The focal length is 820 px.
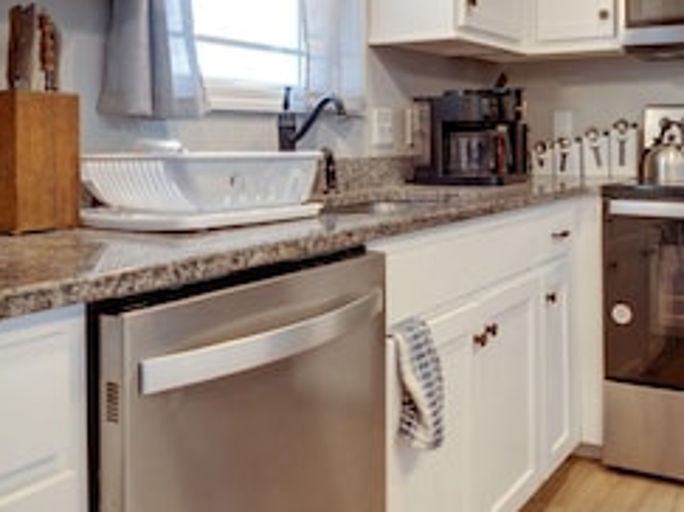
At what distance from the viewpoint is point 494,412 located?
2.05m

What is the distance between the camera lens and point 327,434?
1380mm

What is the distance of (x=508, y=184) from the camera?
257cm

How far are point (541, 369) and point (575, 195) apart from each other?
563 mm

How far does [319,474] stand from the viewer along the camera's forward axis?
1.37 metres

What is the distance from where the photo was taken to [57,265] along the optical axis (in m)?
1.10

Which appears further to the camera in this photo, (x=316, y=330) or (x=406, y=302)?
(x=406, y=302)

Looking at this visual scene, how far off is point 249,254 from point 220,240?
123 mm

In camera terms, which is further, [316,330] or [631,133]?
[631,133]

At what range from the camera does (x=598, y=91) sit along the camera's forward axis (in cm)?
313

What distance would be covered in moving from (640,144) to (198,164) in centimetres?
212

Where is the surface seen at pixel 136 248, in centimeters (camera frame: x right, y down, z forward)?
(-30, -2, 126)

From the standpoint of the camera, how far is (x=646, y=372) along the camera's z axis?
2.54 m

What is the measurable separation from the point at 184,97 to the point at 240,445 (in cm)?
89

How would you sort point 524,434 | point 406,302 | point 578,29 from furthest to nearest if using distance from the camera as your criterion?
point 578,29 → point 524,434 → point 406,302

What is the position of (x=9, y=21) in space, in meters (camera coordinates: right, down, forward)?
(-0.61, -0.44, 1.54)

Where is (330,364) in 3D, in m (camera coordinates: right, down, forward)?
(-0.01, 0.17, 1.37)

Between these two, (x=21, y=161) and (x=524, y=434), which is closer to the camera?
(x=21, y=161)

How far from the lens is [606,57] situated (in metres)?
3.07

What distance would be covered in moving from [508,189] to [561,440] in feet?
2.59

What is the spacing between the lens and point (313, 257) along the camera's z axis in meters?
1.37

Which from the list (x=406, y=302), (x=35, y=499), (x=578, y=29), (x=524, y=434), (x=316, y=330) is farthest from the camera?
(x=578, y=29)

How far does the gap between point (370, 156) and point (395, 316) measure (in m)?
1.13
